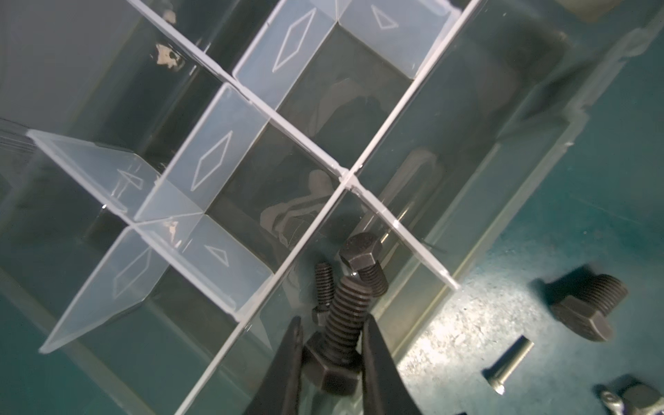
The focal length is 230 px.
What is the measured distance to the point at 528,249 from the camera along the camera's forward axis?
0.141 metres

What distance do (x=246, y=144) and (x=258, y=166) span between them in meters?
0.015

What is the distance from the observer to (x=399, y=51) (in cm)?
12.9

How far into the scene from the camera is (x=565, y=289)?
0.459 ft

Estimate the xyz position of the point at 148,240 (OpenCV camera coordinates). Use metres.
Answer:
(-0.079, 0.016, 0.101)

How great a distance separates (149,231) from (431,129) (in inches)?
6.18

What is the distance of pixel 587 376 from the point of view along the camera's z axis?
140mm

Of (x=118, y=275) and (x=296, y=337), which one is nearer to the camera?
(x=296, y=337)

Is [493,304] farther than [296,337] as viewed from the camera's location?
Yes

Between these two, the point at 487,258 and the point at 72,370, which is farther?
the point at 72,370

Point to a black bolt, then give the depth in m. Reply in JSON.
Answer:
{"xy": [344, 302], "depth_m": 0.083}

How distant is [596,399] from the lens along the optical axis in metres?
0.140

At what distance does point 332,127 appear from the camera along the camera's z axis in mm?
146

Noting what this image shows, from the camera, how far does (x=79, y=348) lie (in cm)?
11.6

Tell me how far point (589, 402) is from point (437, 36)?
21.6cm

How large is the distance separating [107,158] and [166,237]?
0.212 ft

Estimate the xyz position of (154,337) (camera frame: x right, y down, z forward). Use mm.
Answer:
(-108, 78, 143)

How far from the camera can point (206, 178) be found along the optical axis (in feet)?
0.425
